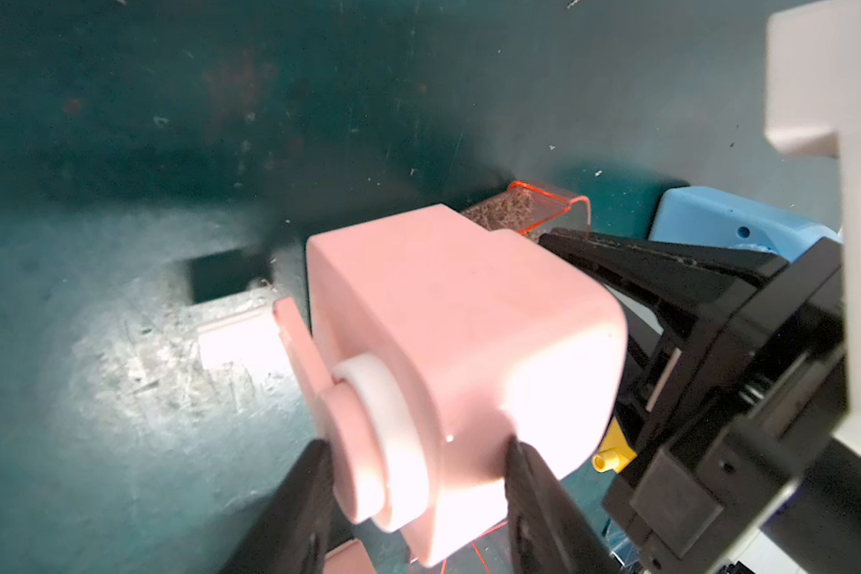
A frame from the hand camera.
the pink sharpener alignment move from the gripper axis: Right by 1 cm, then up by 3 cm.
